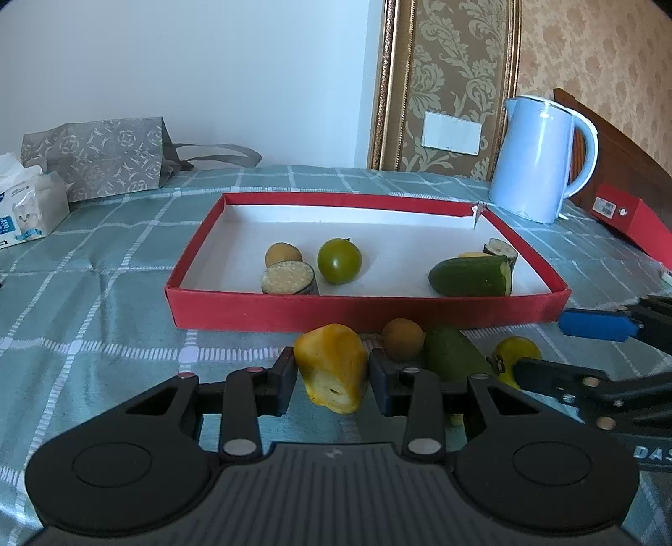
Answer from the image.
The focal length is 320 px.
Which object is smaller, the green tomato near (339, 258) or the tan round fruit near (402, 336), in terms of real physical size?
the tan round fruit

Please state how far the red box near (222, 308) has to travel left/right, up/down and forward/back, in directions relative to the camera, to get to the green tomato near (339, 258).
right 7.3 cm; up 3.3 cm; forward 5.3 cm

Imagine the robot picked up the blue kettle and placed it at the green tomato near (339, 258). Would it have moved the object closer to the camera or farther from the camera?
closer

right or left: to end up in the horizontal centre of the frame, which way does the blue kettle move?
left

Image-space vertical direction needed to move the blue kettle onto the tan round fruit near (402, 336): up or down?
down

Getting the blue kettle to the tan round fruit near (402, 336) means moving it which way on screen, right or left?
left

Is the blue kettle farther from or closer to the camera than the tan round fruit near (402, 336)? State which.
farther

